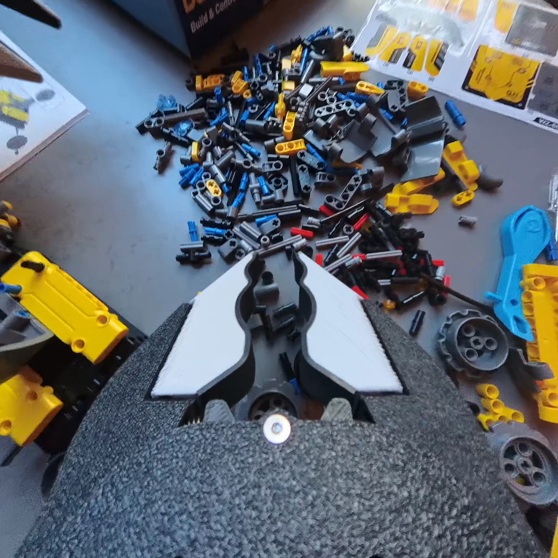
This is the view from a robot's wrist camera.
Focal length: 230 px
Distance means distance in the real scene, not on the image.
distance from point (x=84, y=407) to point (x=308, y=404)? 4.8 inches
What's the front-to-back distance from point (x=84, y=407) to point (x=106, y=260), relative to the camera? 1.7 inches
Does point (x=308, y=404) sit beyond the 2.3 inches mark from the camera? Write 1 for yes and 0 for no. 1
